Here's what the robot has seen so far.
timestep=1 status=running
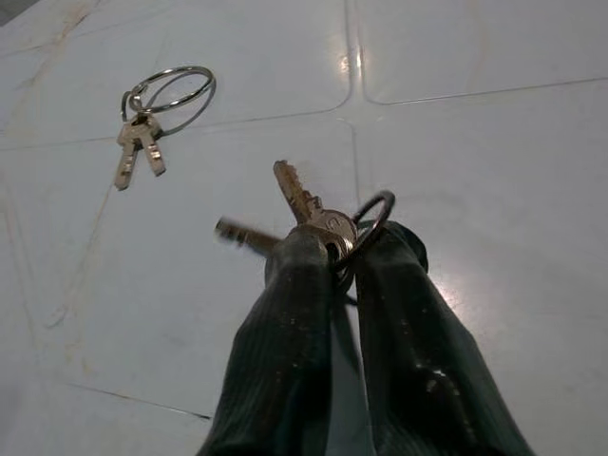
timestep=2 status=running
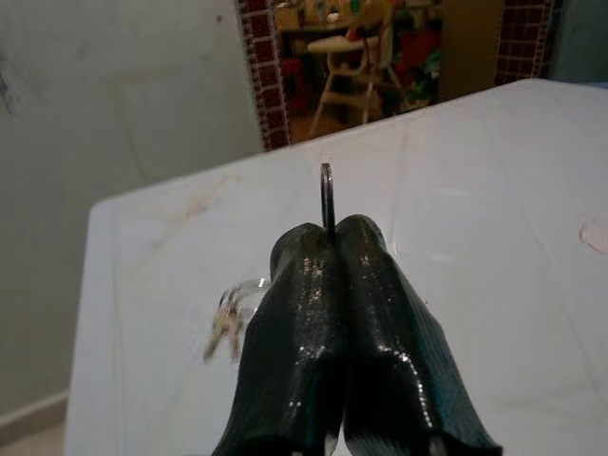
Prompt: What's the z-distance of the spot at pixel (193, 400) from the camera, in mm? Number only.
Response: 214

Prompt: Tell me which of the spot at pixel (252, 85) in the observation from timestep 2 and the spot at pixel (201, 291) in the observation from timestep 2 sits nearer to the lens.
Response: spot at pixel (201, 291) in the observation from timestep 2

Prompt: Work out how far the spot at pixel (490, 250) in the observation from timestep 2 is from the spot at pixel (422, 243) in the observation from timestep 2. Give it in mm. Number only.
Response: 51

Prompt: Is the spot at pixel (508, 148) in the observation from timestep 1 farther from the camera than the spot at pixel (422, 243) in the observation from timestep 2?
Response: no

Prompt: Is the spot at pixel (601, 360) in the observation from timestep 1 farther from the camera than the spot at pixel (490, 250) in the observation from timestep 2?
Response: no

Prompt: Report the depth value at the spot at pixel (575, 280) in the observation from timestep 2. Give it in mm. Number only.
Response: 250

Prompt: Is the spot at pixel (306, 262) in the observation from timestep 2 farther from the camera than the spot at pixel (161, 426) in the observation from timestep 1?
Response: no

